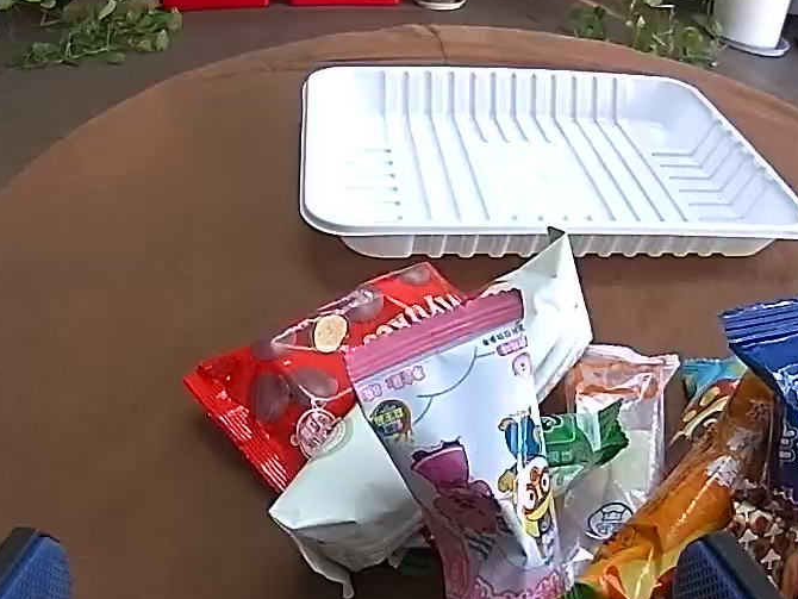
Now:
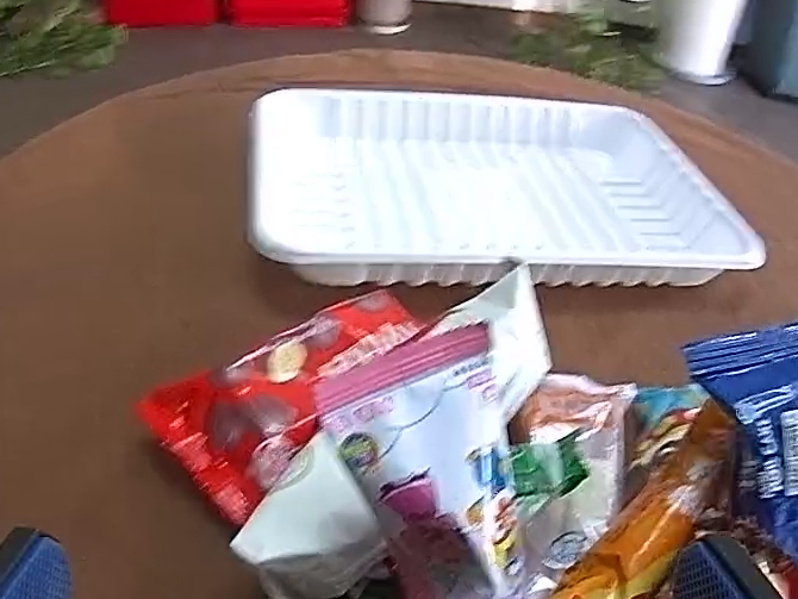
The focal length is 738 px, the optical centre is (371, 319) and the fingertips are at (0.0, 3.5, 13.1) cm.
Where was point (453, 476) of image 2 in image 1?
[485, 444]
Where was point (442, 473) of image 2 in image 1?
[473, 441]
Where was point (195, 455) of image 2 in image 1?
[240, 426]
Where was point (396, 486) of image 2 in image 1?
[427, 454]
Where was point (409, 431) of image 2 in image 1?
[440, 399]
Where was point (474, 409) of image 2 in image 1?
[506, 376]
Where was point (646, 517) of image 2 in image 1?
[684, 488]
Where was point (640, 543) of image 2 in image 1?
[678, 515]
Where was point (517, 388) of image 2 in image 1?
[559, 358]
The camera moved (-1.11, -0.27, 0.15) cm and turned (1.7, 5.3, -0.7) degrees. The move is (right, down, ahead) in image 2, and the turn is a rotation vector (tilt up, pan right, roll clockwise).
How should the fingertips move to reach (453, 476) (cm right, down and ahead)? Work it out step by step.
Match in image 1: (485, 444)
Lens distortion: small
With the camera's turn undone = (485, 444) rotated by (-1.7, -5.3, 0.7) degrees = (415, 466)
Disparity in x = 415 - 453 = -38 px
Pixels from centre = 415 - 371 = 44 px
Depth = (focal length × move right - pixels from centre × move ahead) / disparity = (738 × (-1.11) - 44 × 0.15) / (-38) = (-819.18 - 6.6) / (-38) = -825.78 / (-38) = 21.7 cm
Right of the camera = (x - centre x) × depth / focal length = (453 - 371) × 21.7 / 738 = 2.4 cm
Down from the camera = (y - centre y) × depth / focal length = (476 - 319) × 21.7 / 738 = 4.6 cm
Offset = (right, down, depth) - fingertips = (2.4, 4.6, 21.7) - (0.0, 3.5, 13.1) = (2.4, 1.1, 8.6) cm
Between the fingers? no
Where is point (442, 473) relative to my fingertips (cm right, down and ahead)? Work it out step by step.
Match in image 1: (473, 441)
Lens distortion: small
With the camera's turn undone = (473, 441) rotated by (-1.7, -5.3, 0.7) degrees = (403, 463)
Disparity in x = 403 - 442 = -39 px
Pixels from centre = 403 - 371 = 32 px
Depth = (focal length × move right - pixels from centre × move ahead) / disparity = (738 × (-1.11) - 32 × 0.15) / (-39) = (-819.18 - 4.8) / (-39) = -823.98 / (-39) = 21.1 cm
Right of the camera = (x - centre x) × depth / focal length = (442 - 371) × 21.1 / 738 = 2.0 cm
Down from the camera = (y - centre y) × depth / focal length = (473 - 319) × 21.1 / 738 = 4.4 cm
Offset = (right, down, depth) - fingertips = (2.0, 4.4, 21.1) - (0.0, 3.5, 13.1) = (2.0, 0.9, 8.0) cm
Between the fingers? no
